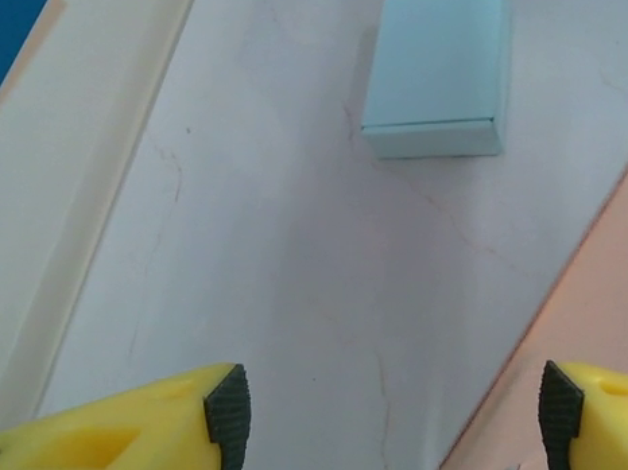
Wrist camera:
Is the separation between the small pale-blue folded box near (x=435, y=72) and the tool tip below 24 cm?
No.
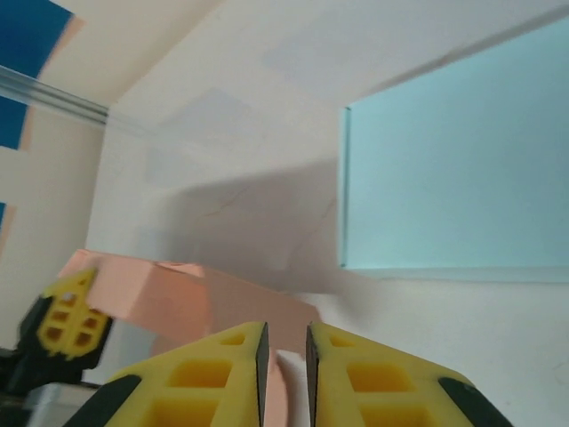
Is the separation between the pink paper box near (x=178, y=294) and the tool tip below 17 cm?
Yes.
